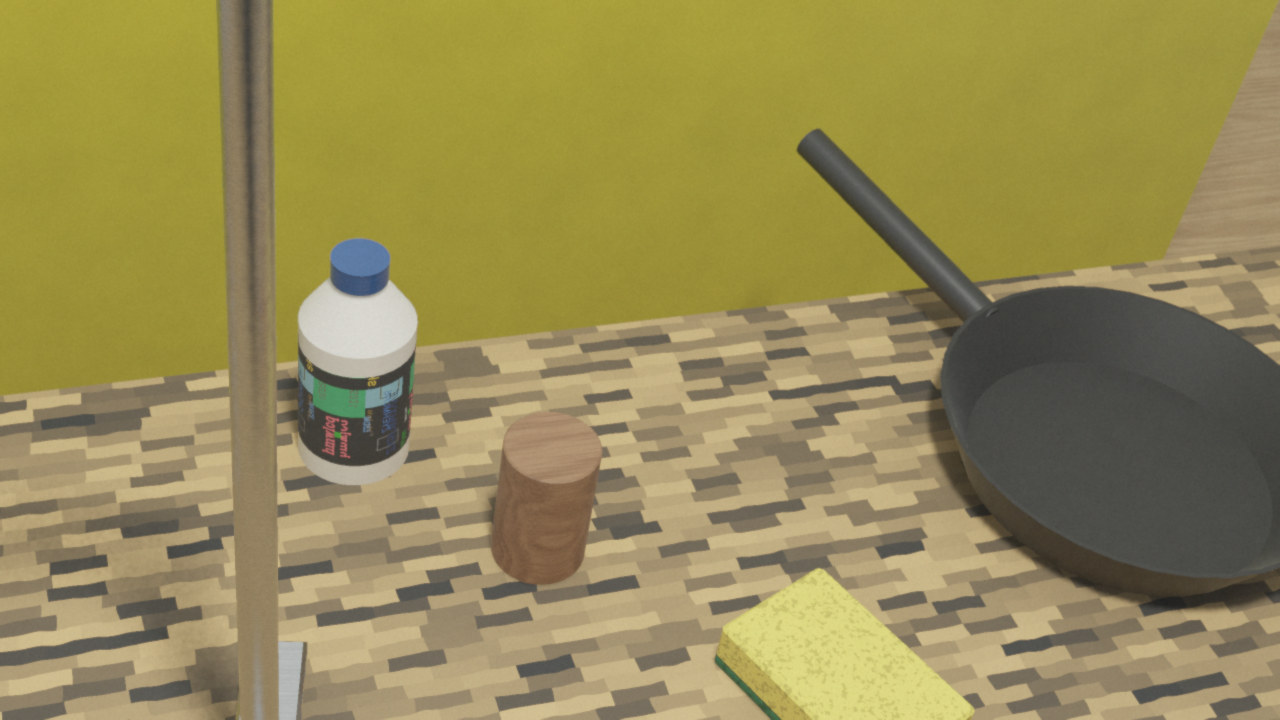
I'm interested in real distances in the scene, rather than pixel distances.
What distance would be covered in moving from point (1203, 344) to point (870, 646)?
1.166 feet

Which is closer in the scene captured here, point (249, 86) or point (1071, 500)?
point (249, 86)

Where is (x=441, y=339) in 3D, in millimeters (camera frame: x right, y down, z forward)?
(-160, -17, 1365)

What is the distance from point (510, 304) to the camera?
4.473ft

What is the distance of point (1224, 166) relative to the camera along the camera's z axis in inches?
109.38

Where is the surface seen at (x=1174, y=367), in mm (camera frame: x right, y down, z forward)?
(340, 5, 1078)

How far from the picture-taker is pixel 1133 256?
1.575 m

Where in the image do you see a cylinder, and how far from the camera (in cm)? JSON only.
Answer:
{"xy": [545, 497], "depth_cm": 84.8}

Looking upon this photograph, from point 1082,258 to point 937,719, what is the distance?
815 mm

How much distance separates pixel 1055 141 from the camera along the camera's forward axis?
4.711 ft

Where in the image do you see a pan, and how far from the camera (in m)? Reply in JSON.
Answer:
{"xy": [1100, 418], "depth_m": 1.048}

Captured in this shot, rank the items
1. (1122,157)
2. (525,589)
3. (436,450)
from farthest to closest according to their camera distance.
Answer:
1. (1122,157)
2. (436,450)
3. (525,589)

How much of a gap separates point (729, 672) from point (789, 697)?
0.044 meters

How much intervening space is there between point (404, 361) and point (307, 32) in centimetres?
34.5

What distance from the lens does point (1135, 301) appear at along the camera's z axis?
42.44 inches

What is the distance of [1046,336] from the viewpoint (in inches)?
42.36

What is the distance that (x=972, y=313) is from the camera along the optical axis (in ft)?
3.445

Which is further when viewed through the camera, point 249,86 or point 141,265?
point 141,265

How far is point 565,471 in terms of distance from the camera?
33.35 inches
